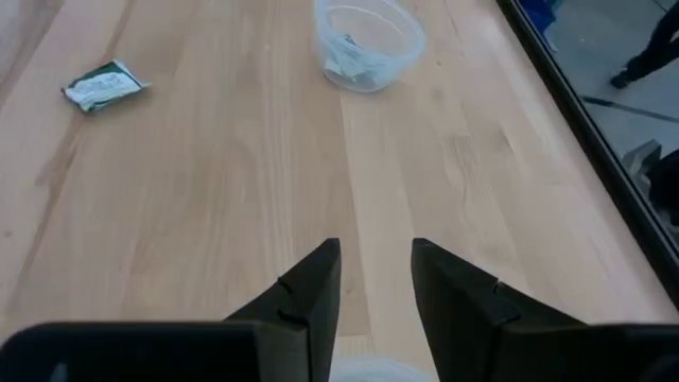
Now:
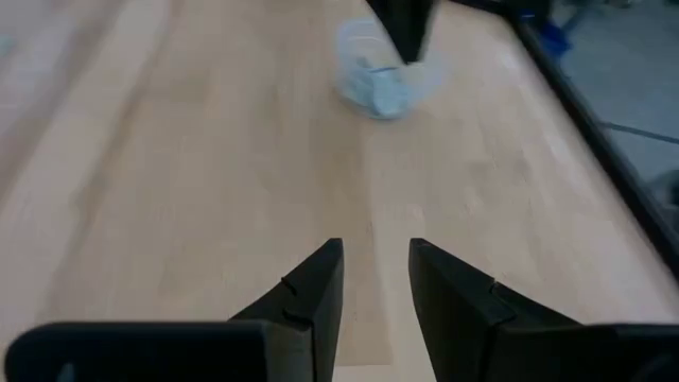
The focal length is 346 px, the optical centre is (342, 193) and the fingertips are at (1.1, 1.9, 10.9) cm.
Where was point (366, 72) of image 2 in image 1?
[347, 44]
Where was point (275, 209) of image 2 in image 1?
[253, 193]
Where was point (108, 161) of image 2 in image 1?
[75, 136]
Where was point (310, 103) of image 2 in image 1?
[289, 76]
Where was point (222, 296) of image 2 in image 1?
[197, 283]
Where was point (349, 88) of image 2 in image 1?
[330, 59]
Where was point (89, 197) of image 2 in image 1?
[57, 178]
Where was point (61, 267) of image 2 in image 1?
[29, 251]
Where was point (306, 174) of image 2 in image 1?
[284, 154]
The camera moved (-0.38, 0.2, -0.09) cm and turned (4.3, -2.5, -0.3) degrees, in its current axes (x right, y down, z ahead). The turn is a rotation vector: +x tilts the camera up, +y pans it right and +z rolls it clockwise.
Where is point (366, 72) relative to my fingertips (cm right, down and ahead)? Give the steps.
Match in image 1: (347, 44)
Lens distortion: small
With the camera's turn undone = (347, 44) rotated by (-4.3, 2.5, 0.3) degrees = (362, 74)
Disparity in x = 362 - 366 = -4 px, too small to triangulate
Estimated depth ≈ 30.0 cm
Right of the camera = (x - centre x) * depth / focal length = (366 - 342) * 30.0 / 346 = 2.1 cm
Down from the camera = (y - centre y) * depth / focal length = (72 - 193) * 30.0 / 346 = -10.5 cm
From the fingertips = (right, down, depth) - fingertips = (2.1, -10.5, 30.0) - (1.1, 1.9, 10.9) = (1.0, -12.4, 19.1) cm
Between the fingers? no
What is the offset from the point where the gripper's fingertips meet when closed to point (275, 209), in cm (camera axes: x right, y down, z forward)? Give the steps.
Match in image 1: (253, 193)
Lens distortion: small
With the camera's turn undone = (253, 193) rotated by (-4.3, 2.5, 0.3) degrees = (269, 218)
Disparity in y = 218 - 209 = 9 px, too small to triangulate
Estimated depth ≈ 25.1 cm
Right of the camera = (x - centre x) * depth / focal length = (275 - 342) * 25.1 / 346 = -4.9 cm
Down from the camera = (y - centre y) * depth / focal length = (209 - 193) * 25.1 / 346 = 1.2 cm
From the fingertips = (right, down, depth) - fingertips = (-4.9, 1.2, 25.1) - (1.1, 1.9, 10.9) = (-6.0, -0.7, 14.2) cm
Between the fingers? no
